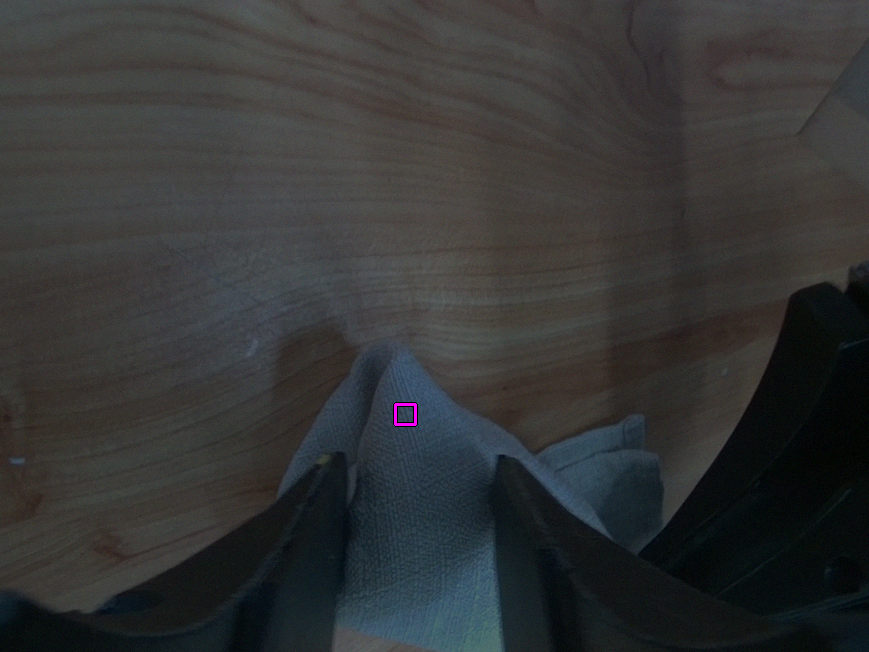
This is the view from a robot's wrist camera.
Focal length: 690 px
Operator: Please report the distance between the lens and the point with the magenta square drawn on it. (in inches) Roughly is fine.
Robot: 6
